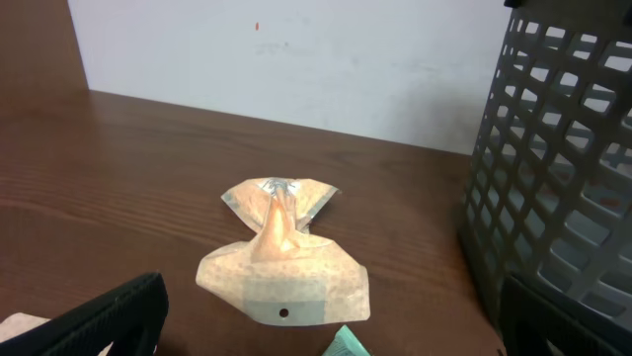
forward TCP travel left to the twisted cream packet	12.8 cm
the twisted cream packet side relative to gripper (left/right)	left
